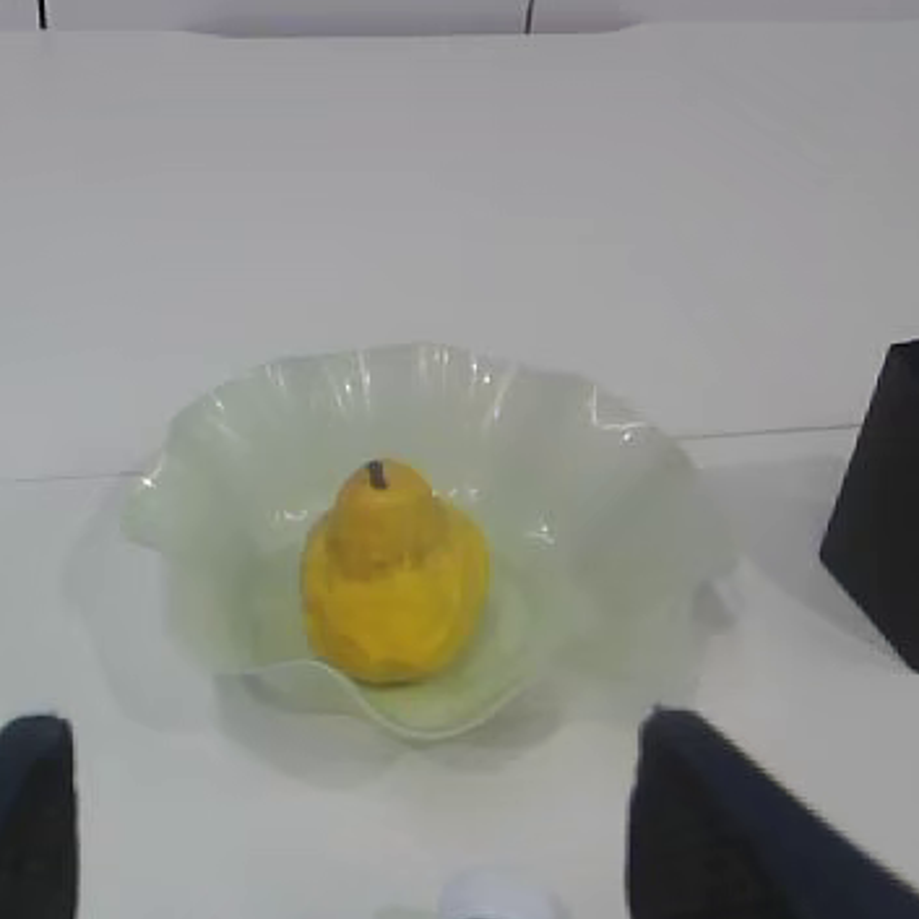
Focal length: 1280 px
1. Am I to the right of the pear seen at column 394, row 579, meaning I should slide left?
no
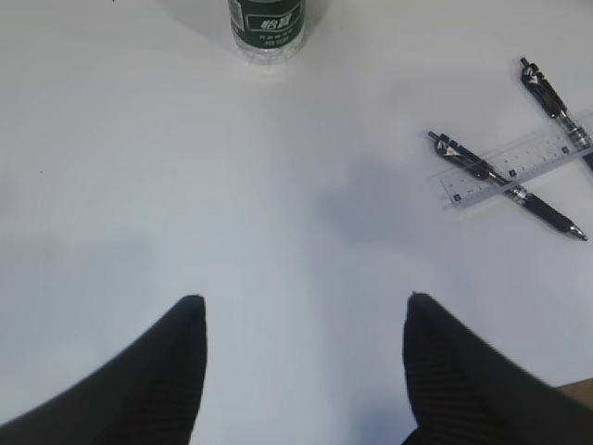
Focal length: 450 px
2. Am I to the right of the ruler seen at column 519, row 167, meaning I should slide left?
no
